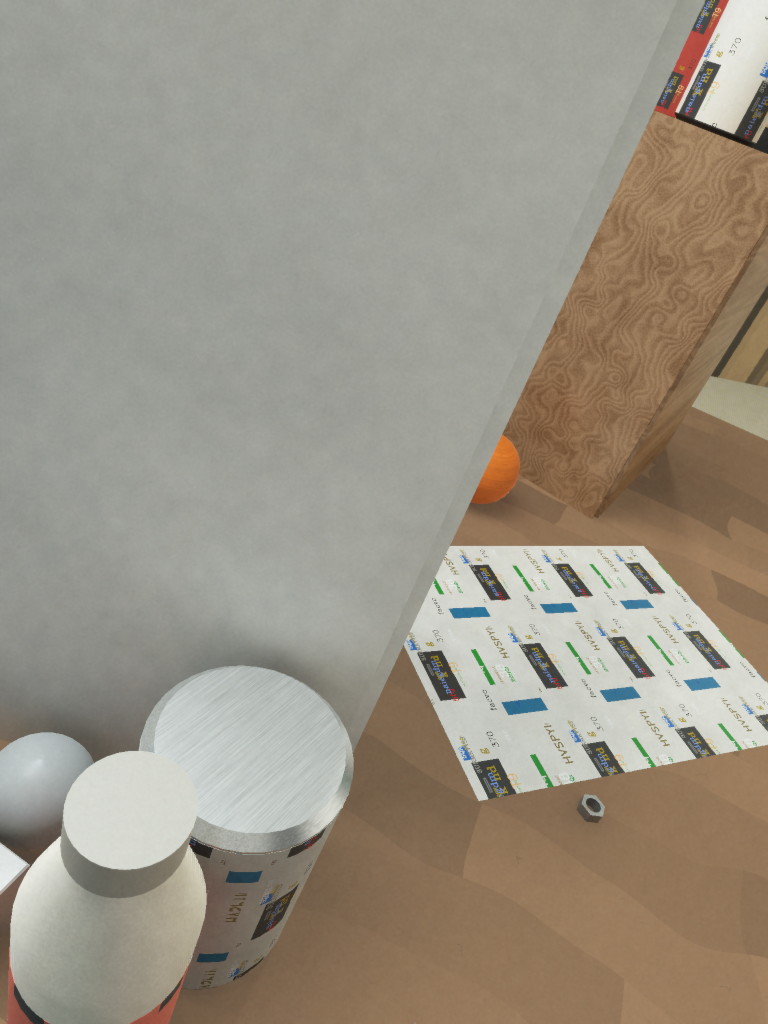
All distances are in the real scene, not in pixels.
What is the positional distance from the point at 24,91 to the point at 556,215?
14.1 centimetres

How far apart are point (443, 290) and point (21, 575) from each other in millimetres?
194

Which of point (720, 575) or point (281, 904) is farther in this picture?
point (720, 575)

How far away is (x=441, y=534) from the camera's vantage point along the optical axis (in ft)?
0.83

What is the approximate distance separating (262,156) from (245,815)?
0.19 metres

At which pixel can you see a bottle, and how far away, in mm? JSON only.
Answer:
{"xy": [111, 900], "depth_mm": 167}

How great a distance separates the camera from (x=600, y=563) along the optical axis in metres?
0.62

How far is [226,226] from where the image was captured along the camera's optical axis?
19.7 cm

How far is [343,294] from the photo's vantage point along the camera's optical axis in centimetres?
20.5

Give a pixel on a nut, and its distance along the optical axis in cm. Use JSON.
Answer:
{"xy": [593, 805], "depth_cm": 40.8}

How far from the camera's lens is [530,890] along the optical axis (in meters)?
0.36

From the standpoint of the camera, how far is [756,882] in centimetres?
40.3

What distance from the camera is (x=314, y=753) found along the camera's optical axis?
0.25 m

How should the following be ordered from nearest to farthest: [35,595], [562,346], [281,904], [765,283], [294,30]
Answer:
1. [294,30]
2. [281,904]
3. [35,595]
4. [562,346]
5. [765,283]

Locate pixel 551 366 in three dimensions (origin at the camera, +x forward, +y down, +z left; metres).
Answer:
(0.655, -0.133, -0.153)

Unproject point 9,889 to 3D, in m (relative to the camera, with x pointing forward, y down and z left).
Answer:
(0.258, 0.136, 0.135)

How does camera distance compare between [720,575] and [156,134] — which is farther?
[720,575]

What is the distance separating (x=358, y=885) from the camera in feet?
1.09

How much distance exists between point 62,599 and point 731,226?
1.739 ft
